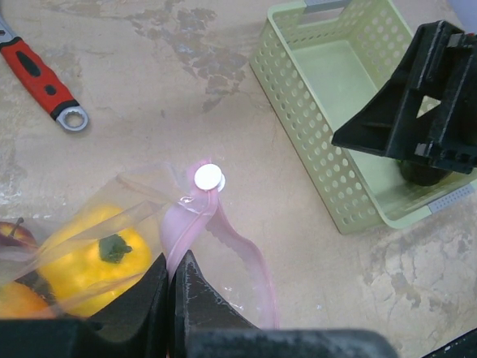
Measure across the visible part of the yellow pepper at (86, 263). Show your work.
Physical size ≈ 6.6 cm
Endpoints: (52, 289), (133, 228)
Size in the image = √((133 − 52)² + (289 − 228)²) = 101 px
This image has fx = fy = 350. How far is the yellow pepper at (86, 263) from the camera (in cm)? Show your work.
Depth = focal length × physical size / size in the image = 350 × 6.6 / 101 = 22.9 cm
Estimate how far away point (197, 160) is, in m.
0.42
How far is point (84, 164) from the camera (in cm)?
38.2
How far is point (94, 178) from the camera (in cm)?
38.0
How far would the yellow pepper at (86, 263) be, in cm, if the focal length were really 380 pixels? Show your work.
Depth = focal length × physical size / size in the image = 380 × 6.6 / 101 = 24.8 cm
